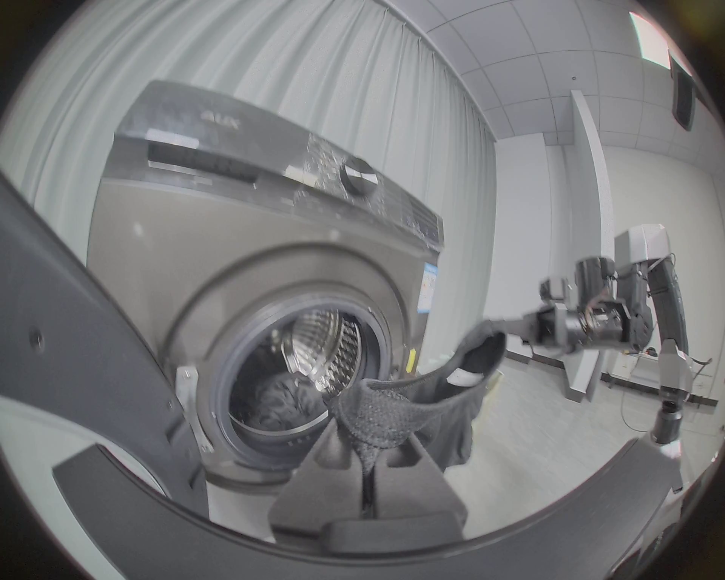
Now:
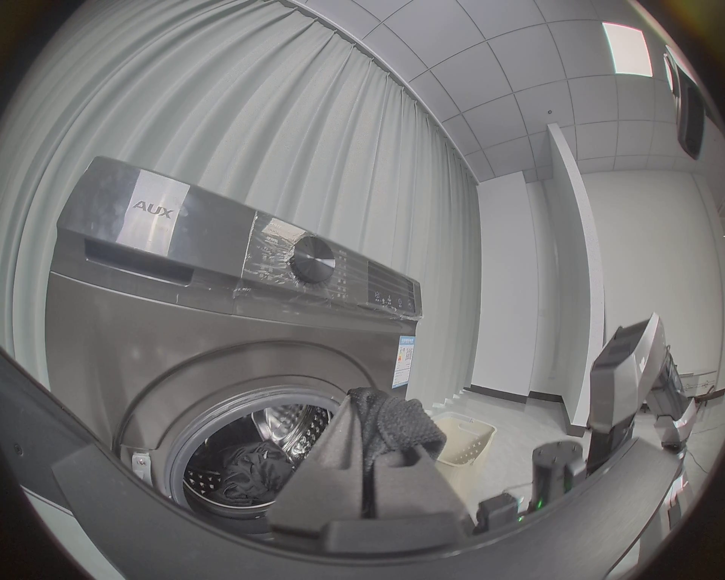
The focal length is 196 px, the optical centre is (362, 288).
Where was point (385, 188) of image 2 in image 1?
[402, 137]
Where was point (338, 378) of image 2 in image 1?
[374, 293]
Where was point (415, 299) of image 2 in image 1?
[438, 231]
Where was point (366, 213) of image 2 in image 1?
[384, 160]
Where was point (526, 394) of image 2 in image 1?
[529, 356]
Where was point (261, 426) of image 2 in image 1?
[289, 358]
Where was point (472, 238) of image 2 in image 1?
[488, 195]
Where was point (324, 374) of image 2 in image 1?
[364, 286]
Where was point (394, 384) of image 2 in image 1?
[419, 309]
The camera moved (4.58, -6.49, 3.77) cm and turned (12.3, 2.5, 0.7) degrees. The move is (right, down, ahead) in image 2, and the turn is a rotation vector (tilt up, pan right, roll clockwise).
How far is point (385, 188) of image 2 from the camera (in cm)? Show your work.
Match in image 1: (402, 137)
Lens distortion: too large to triangulate
Depth by eye ≈ 113.0 cm
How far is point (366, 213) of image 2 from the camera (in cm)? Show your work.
Match in image 1: (384, 160)
Lens distortion: too large to triangulate
Depth by eye ≈ 102.2 cm
